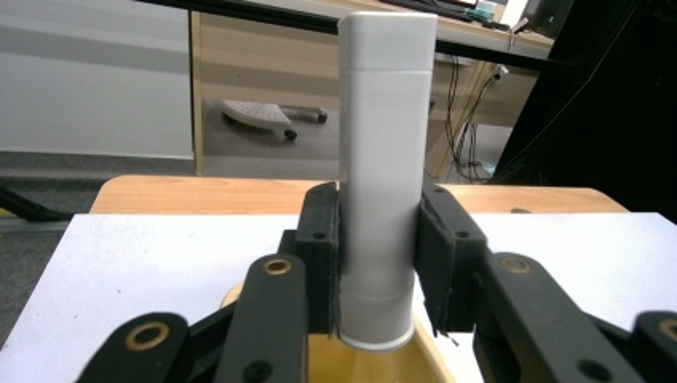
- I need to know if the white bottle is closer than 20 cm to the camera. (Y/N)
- Y.
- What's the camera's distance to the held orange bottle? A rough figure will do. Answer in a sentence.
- The camera can't see the held orange bottle from here.
